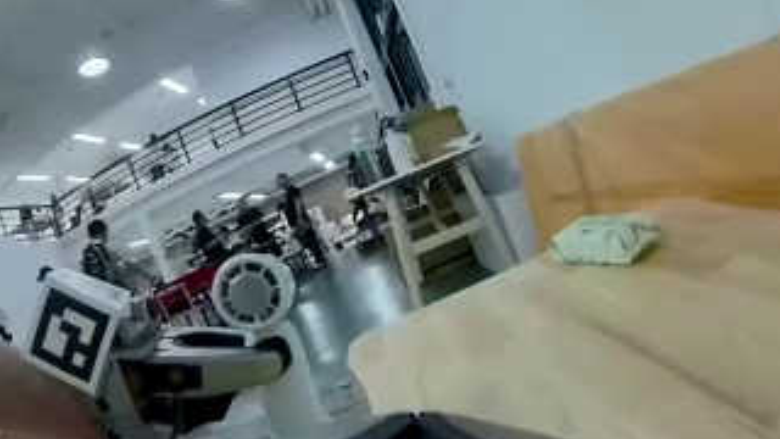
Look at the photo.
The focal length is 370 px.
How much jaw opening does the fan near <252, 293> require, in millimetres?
63

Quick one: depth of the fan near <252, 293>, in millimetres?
259

